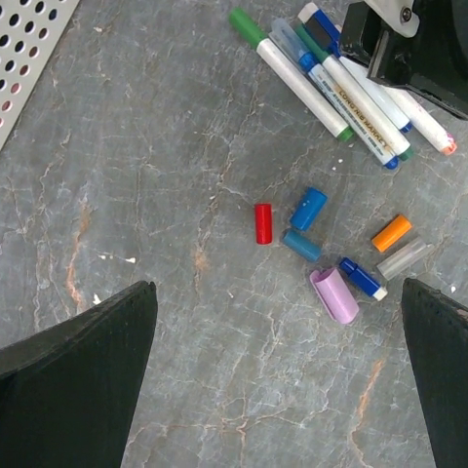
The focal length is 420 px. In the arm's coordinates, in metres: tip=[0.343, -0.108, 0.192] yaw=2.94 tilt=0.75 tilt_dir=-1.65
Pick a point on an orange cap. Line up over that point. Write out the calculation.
Orange cap: at (401, 226)
Going straight down, the gripper lands at: (305, 229)
Offset right in the picture ≈ 0.071 m
Offset up in the picture ≈ 0.002 m
Picture right, in the arm's axes = (cos(yaw), sin(yaw)) = (cos(2.94), sin(2.94)) = (-0.980, 0.200)
Picture up, in the arm's axes = (-sin(yaw), cos(yaw)) = (-0.200, -0.980)
Move = offset right × picture right + offset up × picture up = 0.071 × (-0.980, 0.200) + 0.002 × (-0.200, -0.980) = (-0.070, 0.012) m
Goal = tip + move = (0.343, -0.108) + (-0.070, 0.012) = (0.273, -0.096) m
Distance to move = √((-0.070)² + 0.012²) = 0.071 m
Lined up before moving (within 0.02 m)? 0.071 ≥ 0.02, so no
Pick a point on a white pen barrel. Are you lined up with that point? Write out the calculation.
White pen barrel: at (268, 51)
Going straight down, the gripper lands at: (305, 229)
Offset right in the picture ≈ -0.025 m
Offset up in the picture ≈ 0.129 m
Picture right, in the arm's axes = (cos(yaw), sin(yaw)) = (cos(2.94), sin(2.94)) = (-0.980, 0.200)
Picture up, in the arm's axes = (-sin(yaw), cos(yaw)) = (-0.200, -0.980)
Move = offset right × picture right + offset up × picture up = -0.025 × (-0.980, 0.200) + 0.129 × (-0.200, -0.980) = (-0.001, -0.131) m
Goal = tip + move = (0.343, -0.108) + (-0.001, -0.131) = (0.342, -0.239) m
Distance to move = √((-0.001)² + (-0.131)²) = 0.131 m
Lined up (within 0.02 m)? 0.131 ≥ 0.02, so no
